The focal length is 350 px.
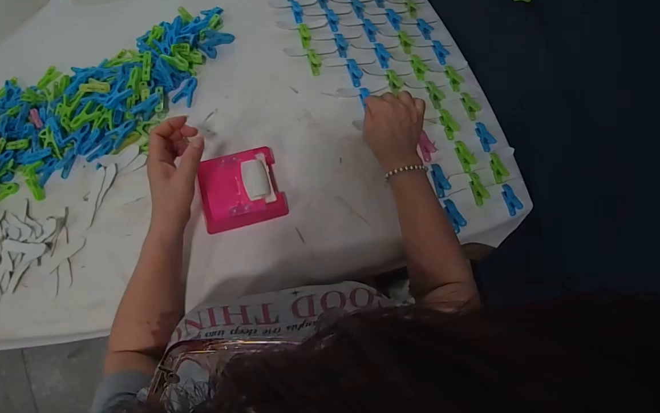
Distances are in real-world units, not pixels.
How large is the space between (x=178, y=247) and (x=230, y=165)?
0.133 m

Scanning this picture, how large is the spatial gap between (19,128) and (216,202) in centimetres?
38.7

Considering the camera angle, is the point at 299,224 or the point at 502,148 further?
the point at 502,148

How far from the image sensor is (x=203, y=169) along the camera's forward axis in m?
0.448

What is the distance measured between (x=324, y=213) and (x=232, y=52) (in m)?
0.317

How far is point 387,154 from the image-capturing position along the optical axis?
18.29 inches

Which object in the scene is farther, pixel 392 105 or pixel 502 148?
pixel 502 148

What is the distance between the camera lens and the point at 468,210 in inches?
21.27

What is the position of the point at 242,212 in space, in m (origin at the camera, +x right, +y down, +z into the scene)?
(-0.113, 0.008, 0.446)

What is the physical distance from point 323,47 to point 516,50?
1.210ft

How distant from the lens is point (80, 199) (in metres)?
0.432

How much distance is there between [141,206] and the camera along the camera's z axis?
45.0cm

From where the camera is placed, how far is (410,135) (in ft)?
1.530

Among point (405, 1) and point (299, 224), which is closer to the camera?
point (299, 224)

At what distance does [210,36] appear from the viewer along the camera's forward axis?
1.731 ft

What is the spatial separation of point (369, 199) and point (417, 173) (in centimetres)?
8.6

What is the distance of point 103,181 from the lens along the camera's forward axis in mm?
441

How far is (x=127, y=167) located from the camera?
454mm

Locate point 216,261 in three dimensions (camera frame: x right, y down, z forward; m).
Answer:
(-0.152, 0.075, 0.454)

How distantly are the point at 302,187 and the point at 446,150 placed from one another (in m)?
0.246

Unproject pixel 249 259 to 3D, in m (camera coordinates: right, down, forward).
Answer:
(-0.108, 0.072, 0.461)
